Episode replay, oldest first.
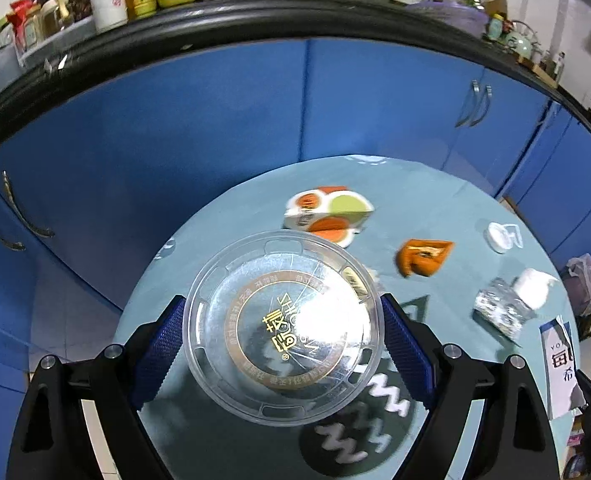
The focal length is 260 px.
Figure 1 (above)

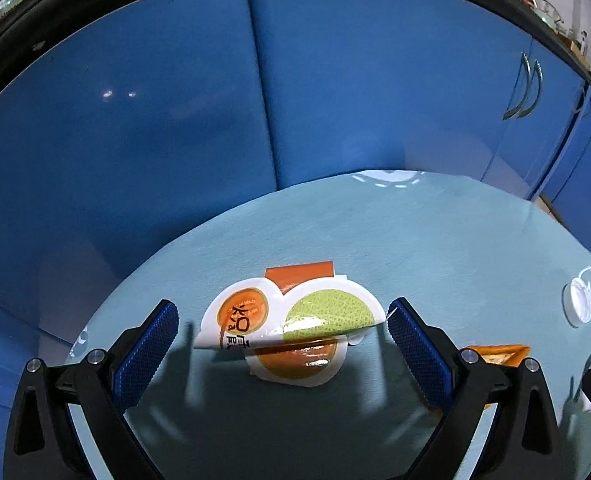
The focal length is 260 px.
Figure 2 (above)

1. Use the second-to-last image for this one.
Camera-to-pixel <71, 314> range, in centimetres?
35.0 cm
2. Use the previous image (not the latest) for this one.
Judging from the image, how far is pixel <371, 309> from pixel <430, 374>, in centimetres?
4.8 cm
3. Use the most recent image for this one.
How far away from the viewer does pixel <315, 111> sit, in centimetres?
15.8 cm
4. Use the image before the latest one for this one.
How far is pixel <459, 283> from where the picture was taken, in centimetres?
21.9 cm
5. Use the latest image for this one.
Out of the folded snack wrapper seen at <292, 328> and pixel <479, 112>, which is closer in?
the folded snack wrapper seen at <292, 328>
